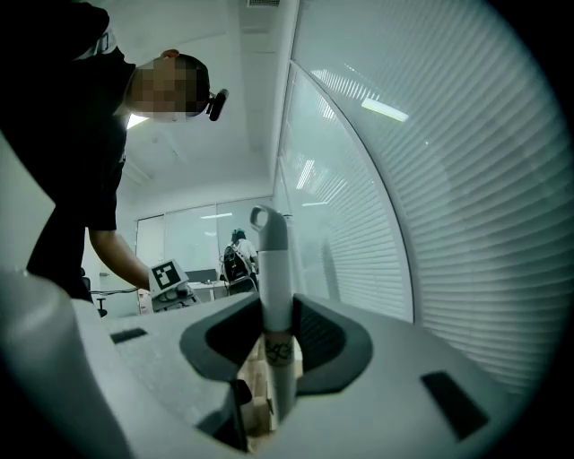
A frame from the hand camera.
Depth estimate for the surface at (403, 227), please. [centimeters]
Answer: 30.7 centimeters
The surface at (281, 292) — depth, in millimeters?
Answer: 95 millimeters
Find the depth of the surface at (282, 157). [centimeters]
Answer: 151.1 centimeters
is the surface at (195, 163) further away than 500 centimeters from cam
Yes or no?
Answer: no
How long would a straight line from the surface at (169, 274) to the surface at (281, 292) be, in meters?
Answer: 0.308 meters
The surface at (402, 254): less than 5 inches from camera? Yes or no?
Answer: no
